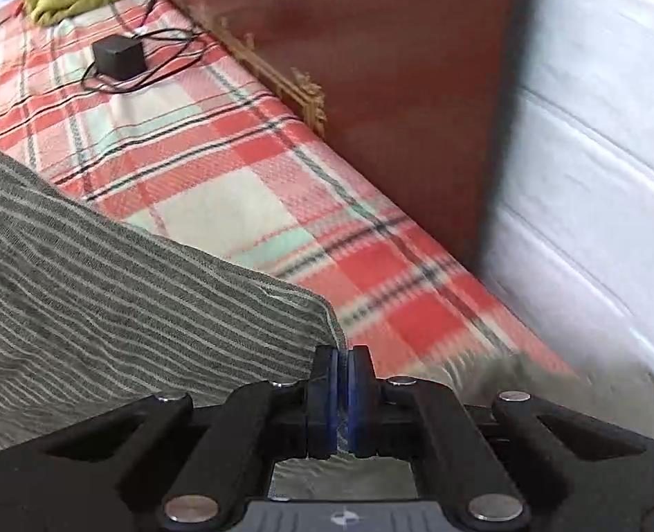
Question: Camera-to-pixel [458, 49] range (millimeters)? Reply in plain English.
Answer: Somewhere near 234 mm.

Question: Next: depth of pixel [102, 75] minus depth of pixel [213, 135]. In millimeters, please. Reply in plain English.
Answer: Estimated 111 mm.

Question: From where this photo was taken, how far away is the bed at [207, 172] (millimeters)? Reply in plain English.
Answer: Roughly 383 mm.

Question: How far off is pixel [187, 28] from whoever took this picture (millimeters)? Reply in plain English.
Answer: Pixel [187, 28] sits about 597 mm away.

Question: Please estimate how far pixel [187, 28] lies from the bed at [207, 172]. In millimeters, please. Reply in plain English.
Answer: Roughly 325 mm in a straight line.

